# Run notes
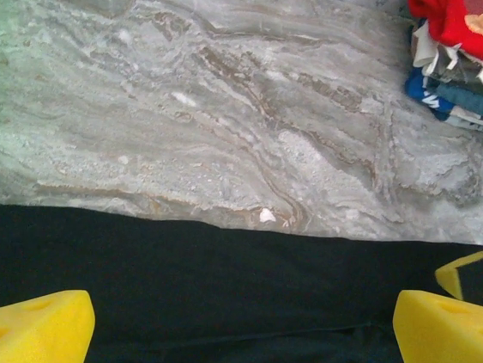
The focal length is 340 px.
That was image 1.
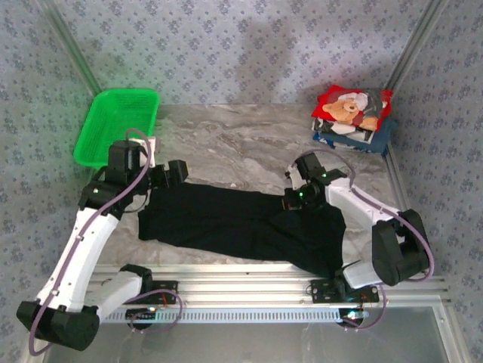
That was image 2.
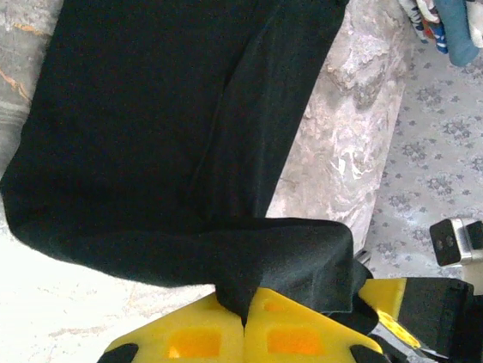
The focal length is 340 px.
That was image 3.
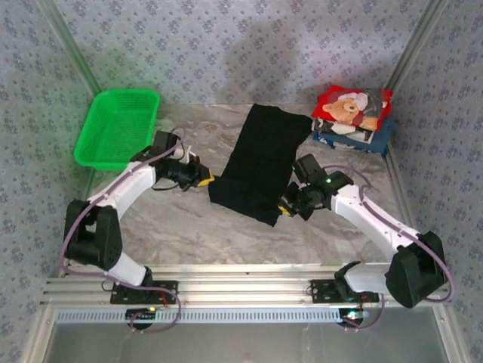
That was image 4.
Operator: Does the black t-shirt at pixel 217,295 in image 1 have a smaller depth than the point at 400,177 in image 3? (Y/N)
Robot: Y
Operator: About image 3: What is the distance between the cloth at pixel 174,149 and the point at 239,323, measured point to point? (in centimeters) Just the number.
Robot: 17.2
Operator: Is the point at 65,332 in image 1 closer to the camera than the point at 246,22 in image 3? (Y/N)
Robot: Y
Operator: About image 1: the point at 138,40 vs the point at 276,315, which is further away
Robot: point at 138,40
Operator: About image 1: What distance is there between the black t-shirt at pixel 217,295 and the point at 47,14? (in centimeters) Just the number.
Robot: 38.0
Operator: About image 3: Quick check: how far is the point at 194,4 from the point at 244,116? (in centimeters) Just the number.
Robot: 9.0
